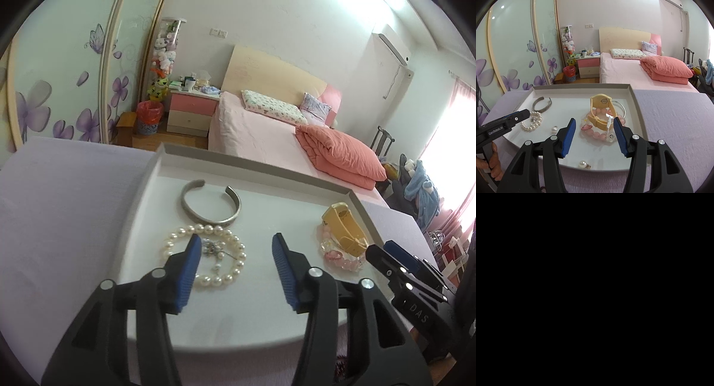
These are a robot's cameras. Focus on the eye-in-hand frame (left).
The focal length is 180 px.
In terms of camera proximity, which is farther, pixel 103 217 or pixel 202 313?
pixel 103 217

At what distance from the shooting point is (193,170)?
22.8 cm

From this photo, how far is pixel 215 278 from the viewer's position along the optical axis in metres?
0.14

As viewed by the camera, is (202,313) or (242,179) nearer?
(202,313)

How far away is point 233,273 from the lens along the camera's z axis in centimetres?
15.1

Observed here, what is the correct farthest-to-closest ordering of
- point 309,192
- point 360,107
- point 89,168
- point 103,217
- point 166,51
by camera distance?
point 360,107 → point 166,51 → point 309,192 → point 89,168 → point 103,217

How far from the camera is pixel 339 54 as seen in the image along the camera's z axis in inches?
58.97

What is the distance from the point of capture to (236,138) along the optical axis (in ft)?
3.41

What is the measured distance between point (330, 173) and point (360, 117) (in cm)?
191.5

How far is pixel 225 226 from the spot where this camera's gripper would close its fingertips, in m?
0.06

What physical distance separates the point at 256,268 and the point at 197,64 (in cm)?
202.2

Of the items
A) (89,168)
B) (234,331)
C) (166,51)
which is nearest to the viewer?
(234,331)

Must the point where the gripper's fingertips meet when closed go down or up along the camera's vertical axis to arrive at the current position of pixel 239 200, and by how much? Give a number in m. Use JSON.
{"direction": "up", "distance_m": 0.026}

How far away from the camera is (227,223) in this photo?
0.611 feet

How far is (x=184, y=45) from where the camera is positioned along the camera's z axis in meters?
1.35

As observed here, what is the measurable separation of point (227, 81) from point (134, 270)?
1.97m

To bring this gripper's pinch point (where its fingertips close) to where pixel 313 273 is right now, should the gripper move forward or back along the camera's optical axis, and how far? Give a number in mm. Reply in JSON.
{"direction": "back", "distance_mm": 57}

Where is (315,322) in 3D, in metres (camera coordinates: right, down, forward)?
(0.028, 0.045, 0.048)

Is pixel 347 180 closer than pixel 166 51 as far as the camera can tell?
Yes

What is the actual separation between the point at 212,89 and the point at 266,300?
188.6 cm

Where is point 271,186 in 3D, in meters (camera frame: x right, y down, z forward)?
(0.049, -0.010, 0.262)

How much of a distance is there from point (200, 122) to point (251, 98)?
54.2 cm

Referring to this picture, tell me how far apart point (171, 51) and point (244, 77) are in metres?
0.80

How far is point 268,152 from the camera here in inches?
41.32

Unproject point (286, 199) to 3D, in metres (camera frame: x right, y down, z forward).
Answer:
(0.071, 0.008, 0.258)

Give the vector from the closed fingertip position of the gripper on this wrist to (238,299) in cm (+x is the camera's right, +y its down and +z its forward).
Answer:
(0.1, 5.5, 0.7)

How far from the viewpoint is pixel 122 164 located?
0.21 metres
